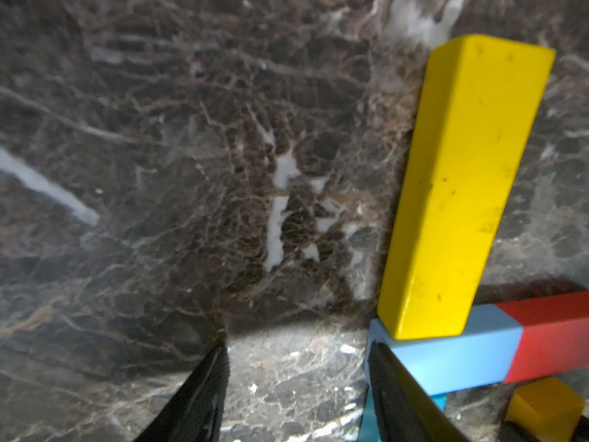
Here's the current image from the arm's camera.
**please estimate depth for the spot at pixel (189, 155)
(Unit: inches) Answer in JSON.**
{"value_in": 2.8}

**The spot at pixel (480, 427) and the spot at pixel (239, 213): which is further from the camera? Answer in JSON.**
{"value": "spot at pixel (480, 427)"}

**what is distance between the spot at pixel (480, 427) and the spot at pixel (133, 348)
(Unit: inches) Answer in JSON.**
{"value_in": 7.4}

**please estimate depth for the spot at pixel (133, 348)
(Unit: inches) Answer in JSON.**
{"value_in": 3.4}

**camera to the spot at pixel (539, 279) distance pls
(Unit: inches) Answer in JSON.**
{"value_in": 4.5}

